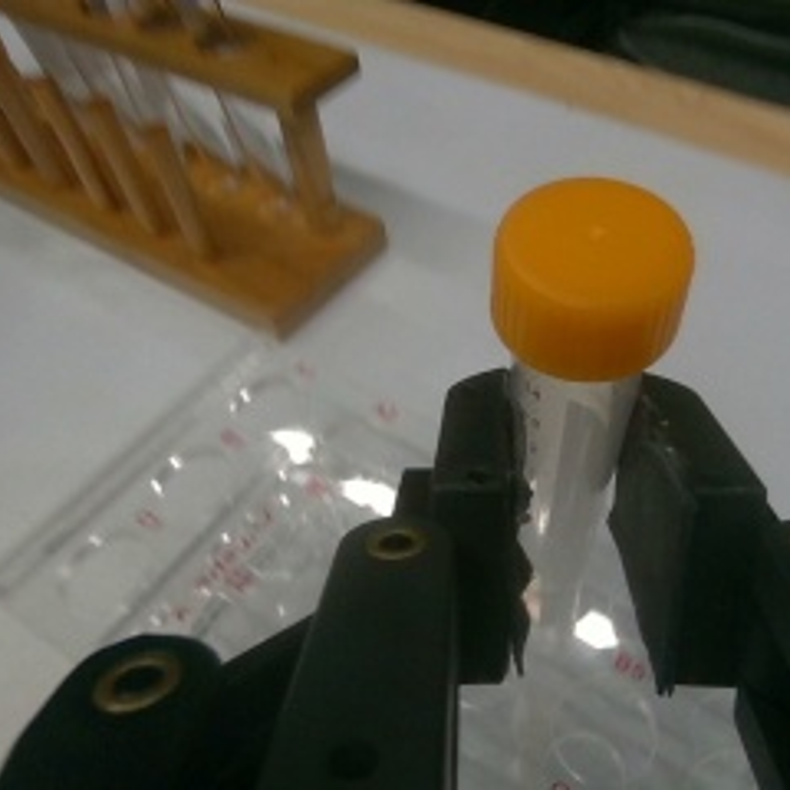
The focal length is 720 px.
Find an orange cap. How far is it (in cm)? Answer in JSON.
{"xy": [590, 255], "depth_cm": 5.9}
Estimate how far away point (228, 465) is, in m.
0.155
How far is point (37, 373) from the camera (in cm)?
26.4
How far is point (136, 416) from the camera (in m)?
0.251
